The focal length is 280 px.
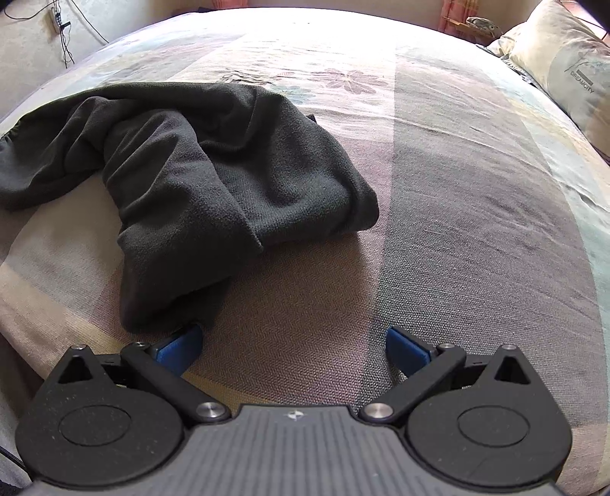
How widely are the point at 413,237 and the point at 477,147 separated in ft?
0.605

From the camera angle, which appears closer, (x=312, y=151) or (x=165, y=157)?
(x=165, y=157)

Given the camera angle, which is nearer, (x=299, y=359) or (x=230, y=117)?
(x=299, y=359)

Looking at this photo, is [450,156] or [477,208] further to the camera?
[450,156]

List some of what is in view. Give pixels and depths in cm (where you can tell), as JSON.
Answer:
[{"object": "bed", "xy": [457, 228], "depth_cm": 19.0}, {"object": "dark grey knit garment", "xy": [214, 168]}, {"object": "pillow", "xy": [564, 68]}, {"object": "wall", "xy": [28, 47]}]

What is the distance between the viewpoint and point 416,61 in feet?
1.412

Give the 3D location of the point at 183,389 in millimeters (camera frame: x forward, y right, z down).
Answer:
(66, -30, 34)

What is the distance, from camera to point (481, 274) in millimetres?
169

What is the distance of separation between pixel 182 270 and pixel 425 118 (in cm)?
31.2

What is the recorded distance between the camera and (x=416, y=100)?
0.312m

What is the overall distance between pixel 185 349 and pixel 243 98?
0.167 m

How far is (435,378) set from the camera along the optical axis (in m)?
0.071

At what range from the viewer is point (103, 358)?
0.259 ft

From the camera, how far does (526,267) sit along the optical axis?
0.172 m

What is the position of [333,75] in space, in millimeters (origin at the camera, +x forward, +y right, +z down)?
(349, 53, -272)

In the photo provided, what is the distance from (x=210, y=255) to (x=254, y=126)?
0.334 ft

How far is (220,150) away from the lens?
0.609 ft

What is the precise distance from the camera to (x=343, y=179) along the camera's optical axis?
16.0cm
